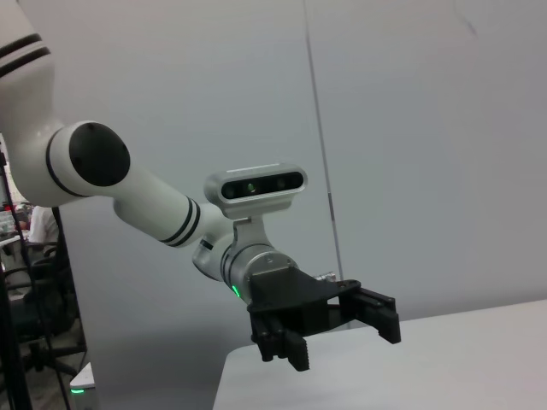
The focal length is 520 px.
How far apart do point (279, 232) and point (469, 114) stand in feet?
1.130

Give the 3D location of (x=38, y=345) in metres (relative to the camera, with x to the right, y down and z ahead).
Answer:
(-1.460, 0.845, 3.165)

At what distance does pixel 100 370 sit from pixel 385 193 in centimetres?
54.6

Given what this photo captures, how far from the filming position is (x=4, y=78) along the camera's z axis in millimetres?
414

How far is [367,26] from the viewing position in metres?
0.775

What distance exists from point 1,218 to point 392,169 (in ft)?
10.565

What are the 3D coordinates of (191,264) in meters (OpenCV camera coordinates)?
(-0.140, 0.093, 0.828)

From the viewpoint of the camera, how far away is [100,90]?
0.794 metres

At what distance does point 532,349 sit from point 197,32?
0.638m

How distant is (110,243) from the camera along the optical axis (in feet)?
2.705

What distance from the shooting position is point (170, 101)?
0.796 meters

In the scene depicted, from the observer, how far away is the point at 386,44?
0.779 meters

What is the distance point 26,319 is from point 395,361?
2.847 m

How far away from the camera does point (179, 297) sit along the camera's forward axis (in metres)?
0.837

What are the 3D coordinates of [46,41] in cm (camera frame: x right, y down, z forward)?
(-34.9, -24.8, 78.4)

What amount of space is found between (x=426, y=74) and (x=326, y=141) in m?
0.178

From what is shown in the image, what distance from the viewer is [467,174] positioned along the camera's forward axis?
0.808 m

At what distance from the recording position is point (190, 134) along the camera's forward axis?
0.803m
